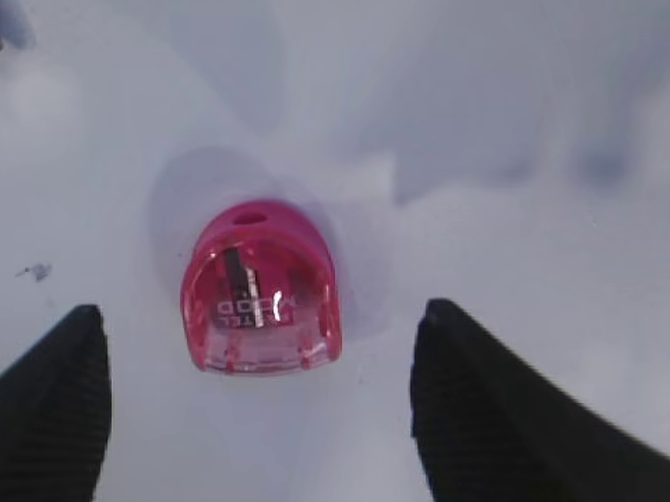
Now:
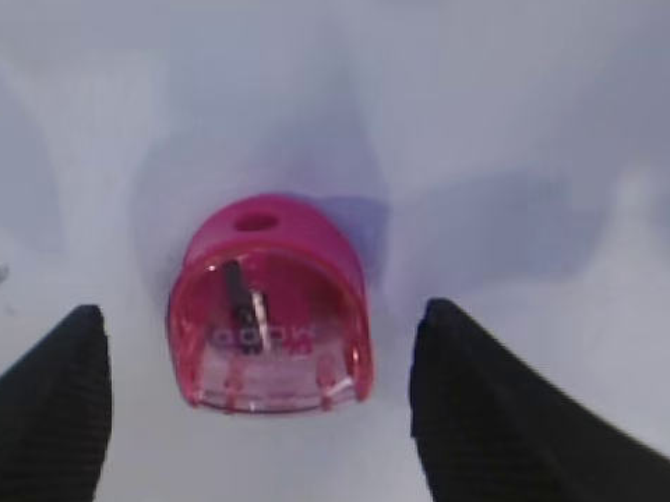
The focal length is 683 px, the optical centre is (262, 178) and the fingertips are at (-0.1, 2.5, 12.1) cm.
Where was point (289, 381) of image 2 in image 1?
[276, 347]
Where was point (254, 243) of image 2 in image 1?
[248, 234]
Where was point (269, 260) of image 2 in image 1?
[259, 247]
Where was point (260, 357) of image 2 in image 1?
[253, 329]
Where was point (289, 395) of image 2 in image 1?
[276, 358]
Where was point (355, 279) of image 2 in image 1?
[326, 262]
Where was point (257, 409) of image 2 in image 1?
[250, 370]
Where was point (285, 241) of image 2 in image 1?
[272, 231]
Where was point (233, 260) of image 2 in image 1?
[233, 246]
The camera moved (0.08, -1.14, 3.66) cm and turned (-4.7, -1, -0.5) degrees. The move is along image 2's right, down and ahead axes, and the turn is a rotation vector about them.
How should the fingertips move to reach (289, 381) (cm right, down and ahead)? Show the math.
In image 1: (276, 347)
Lens distortion: small
With the camera's turn undone = (276, 347) rotated by (4.7, 1, 0.5) degrees = (286, 289)
Shift in y = 289 - 381 = -92 px
Pixels from centre = 289 - 178 = 111 px
Depth = (focal length * move down - pixels from centre * move ahead) / shift = (683 * (-1.14) - 111 * 3.66) / (-92) = (-778.62 - 406.26) / (-92) = -1184.88 / (-92) = 12.9 cm
Right of the camera = (x - centre x) * depth / focal length = (289 - 262) * 12.9 / 683 = 0.5 cm
Down from the camera = (y - centre y) * depth / focal length = (381 - 178) * 12.9 / 683 = 3.8 cm
Offset = (right, down, depth) - fingertips = (0.5, 3.8, 12.9) - (-0.1, 2.5, 12.1) = (0.6, 1.3, 0.8) cm
Between the fingers? maybe
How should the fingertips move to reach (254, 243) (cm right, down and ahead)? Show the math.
In image 1: (248, 234)
Lens distortion: small
With the camera's turn undone = (248, 234) rotated by (4.7, 1, 0.5) degrees = (260, 178)
Shift in y = 178 - 243 = -65 px
Pixels from centre = 178 - 178 = 0 px
Depth = (focal length * move down - pixels from centre * move ahead) / shift = (683 * (-1.14) - 0 * 3.66) / (-65) = (-778.62 - 0) / (-65) = -778.62 / (-65) = 12.0 cm
Right of the camera = (x - centre x) * depth / focal length = (254 - 262) * 12.0 / 683 = -0.1 cm
Down from the camera = (y - centre y) * depth / focal length = (243 - 178) * 12.0 / 683 = 1.1 cm
Offset = (right, down, depth) - fingertips = (-0.1, 1.1, 12.0) - (-0.1, 2.5, 12.1) = (0.0, -1.4, -0.1) cm
Between the fingers? maybe
